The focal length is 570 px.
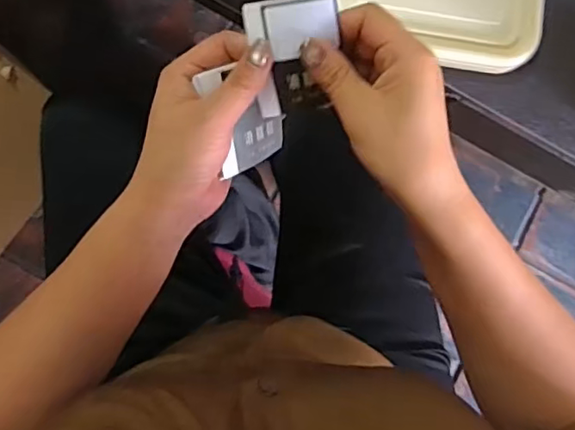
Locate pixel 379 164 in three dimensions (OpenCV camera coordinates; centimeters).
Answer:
(5.2, -2.9, 31.8)

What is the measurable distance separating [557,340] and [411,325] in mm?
168

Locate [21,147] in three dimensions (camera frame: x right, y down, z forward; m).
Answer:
(-0.343, -0.088, 0.718)

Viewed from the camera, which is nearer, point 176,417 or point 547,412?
point 176,417

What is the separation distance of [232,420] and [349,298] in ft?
0.840

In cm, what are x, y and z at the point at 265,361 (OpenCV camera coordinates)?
(-1.4, 9.3, 37.1)

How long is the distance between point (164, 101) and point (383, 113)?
124mm

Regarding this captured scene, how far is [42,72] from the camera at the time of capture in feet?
3.190

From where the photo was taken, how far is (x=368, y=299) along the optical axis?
527 millimetres

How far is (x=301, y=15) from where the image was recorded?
0.306m

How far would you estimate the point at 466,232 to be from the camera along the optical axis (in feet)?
1.091

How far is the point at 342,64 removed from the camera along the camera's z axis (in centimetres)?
30.9

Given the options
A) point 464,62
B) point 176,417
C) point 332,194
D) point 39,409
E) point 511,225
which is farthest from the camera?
point 511,225

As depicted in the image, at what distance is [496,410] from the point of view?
15.32 inches

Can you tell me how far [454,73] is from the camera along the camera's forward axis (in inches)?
17.82

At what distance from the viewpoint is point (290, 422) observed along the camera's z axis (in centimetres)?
30.5

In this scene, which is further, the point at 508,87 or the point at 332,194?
the point at 332,194

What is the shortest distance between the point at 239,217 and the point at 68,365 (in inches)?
17.59

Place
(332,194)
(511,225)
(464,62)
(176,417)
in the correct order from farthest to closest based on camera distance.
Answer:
(511,225)
(332,194)
(464,62)
(176,417)

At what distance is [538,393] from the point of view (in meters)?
0.370

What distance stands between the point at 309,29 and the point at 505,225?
0.847 m

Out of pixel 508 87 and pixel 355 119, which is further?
pixel 508 87

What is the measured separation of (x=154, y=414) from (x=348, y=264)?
0.275 meters
